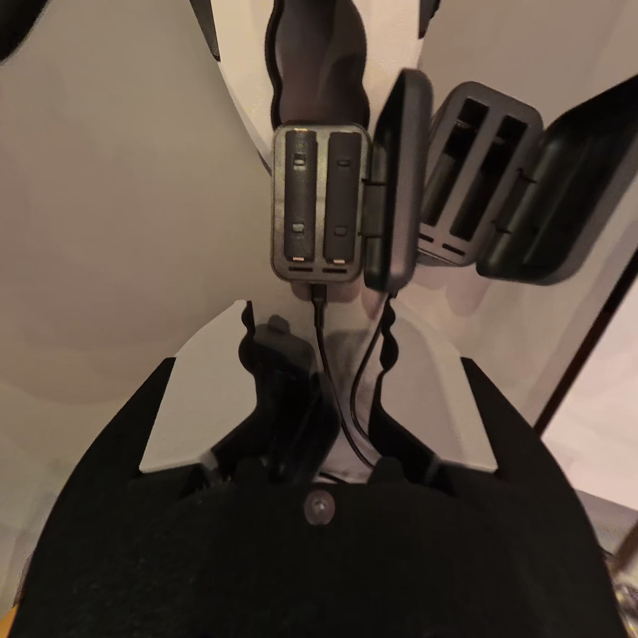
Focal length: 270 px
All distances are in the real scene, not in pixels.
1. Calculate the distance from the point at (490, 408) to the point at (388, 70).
14.1 centimetres
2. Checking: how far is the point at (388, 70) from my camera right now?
11.7 centimetres
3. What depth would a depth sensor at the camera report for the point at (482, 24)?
15.5 centimetres
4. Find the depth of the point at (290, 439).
14.3 centimetres
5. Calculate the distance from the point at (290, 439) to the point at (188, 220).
15.8 centimetres
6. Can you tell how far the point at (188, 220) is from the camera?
18.5 centimetres
